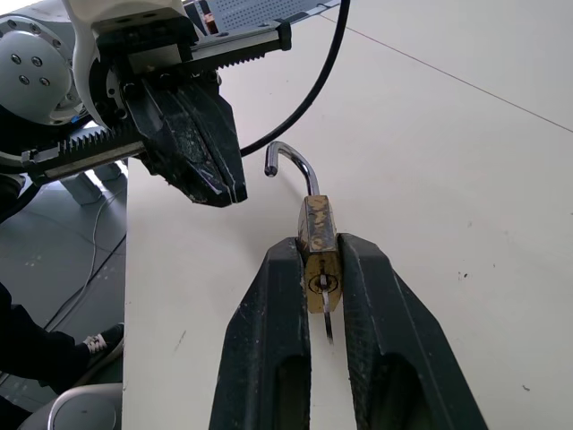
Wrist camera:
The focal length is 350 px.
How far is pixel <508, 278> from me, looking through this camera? Somewhere near 0.199 m.
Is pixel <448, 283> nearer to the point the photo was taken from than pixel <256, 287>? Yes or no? No.
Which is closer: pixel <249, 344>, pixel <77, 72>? Pixel <249, 344> is in front.
